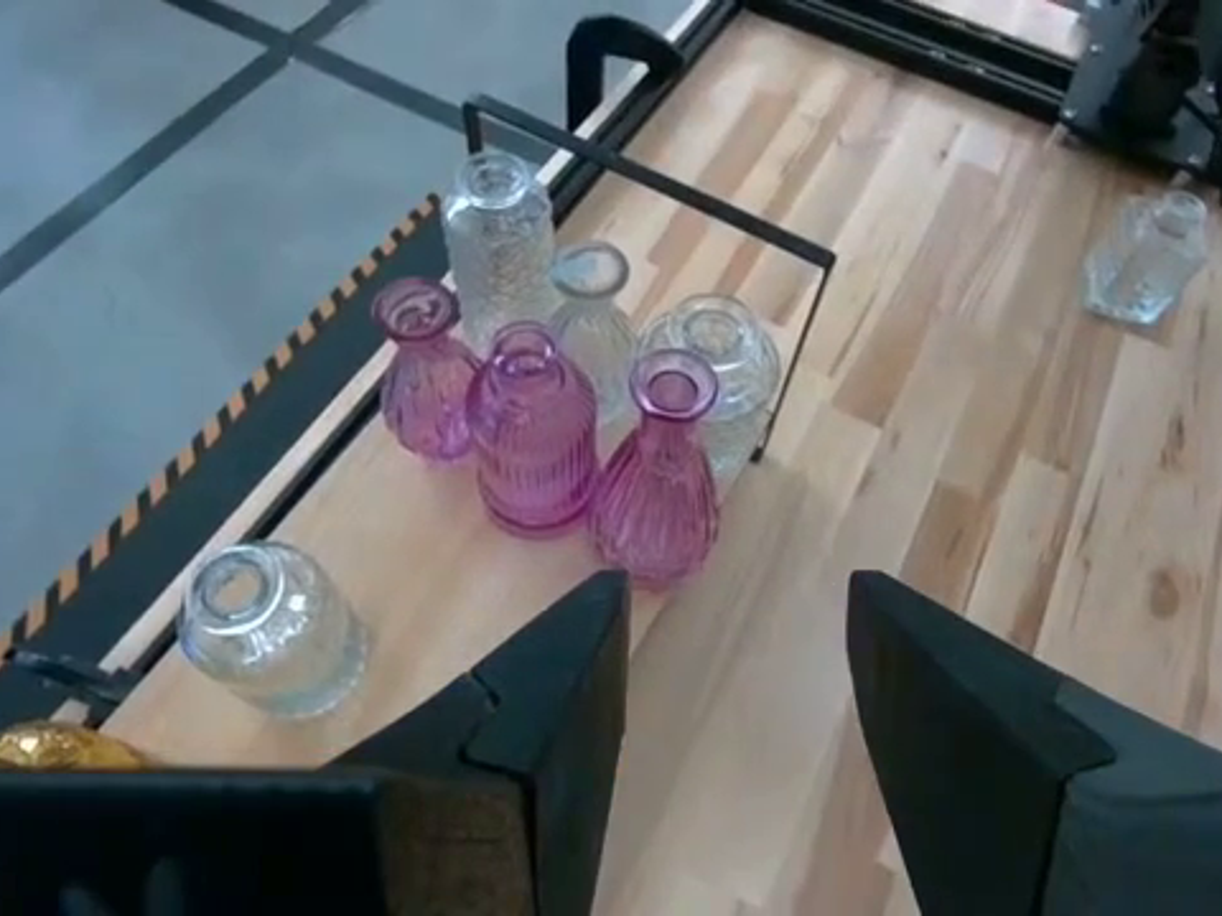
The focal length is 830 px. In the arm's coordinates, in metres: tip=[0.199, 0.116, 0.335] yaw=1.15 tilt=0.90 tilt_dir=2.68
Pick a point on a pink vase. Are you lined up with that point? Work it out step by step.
Pink vase: at (655, 512)
Going straight down, the gripper lands at: (662, 876)
Gap right in the picture ≈ -0.008 m
Gap up in the picture ≈ 0.145 m
Picture right, in the arm's axes = (cos(yaw), sin(yaw)) = (cos(1.15), sin(1.15)) = (0.408, 0.913)
Picture up, in the arm's axes = (-sin(yaw), cos(yaw)) = (-0.913, 0.408)
Move = gap right × picture right + gap up × picture up = -0.008 × (0.408, 0.913) + 0.145 × (-0.913, 0.408) = (-0.136, 0.052) m
Target = tip + move = (0.199, 0.116) + (-0.136, 0.052) = (0.063, 0.168) m
Length of the move = √((-0.136)² + 0.052²) = 0.146 m
Lined up (within 0.02 m)? 0.146 ≥ 0.02, so no
